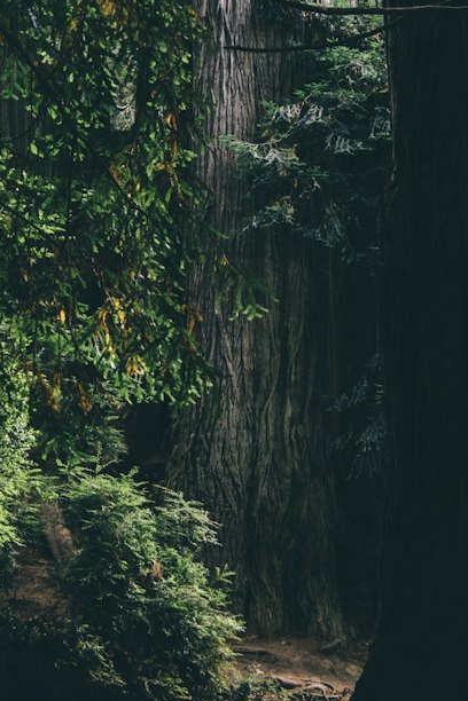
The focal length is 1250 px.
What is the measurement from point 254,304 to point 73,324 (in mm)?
1299

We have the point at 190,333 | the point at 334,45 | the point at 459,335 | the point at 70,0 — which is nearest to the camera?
the point at 459,335

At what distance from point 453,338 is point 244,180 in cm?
680

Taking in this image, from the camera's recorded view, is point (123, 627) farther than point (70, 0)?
Yes

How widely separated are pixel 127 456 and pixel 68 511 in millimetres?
3842

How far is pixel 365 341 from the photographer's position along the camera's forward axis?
1163 centimetres

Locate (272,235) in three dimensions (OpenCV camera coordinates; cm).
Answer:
(34, -105, 1131)

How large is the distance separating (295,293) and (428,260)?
21.6 ft

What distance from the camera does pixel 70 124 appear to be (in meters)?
6.02

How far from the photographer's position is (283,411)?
1117cm

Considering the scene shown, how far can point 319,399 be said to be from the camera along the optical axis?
11.3 meters

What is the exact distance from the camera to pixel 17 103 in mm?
12409

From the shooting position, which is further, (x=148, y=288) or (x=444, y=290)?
(x=148, y=288)

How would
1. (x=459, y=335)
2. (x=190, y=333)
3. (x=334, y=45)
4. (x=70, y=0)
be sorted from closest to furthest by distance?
(x=459, y=335), (x=70, y=0), (x=190, y=333), (x=334, y=45)

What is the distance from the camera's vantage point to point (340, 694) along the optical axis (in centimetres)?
980

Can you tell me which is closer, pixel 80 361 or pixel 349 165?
pixel 80 361

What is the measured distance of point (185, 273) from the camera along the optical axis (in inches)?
296

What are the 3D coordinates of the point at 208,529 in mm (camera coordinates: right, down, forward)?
(-209, 1375, 9837)

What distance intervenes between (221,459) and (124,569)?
111 inches

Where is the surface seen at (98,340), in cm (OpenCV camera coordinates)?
(-77, -6, 711)

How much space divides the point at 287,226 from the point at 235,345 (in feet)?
3.84

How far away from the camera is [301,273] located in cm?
1138

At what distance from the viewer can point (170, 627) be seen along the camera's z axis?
8344mm
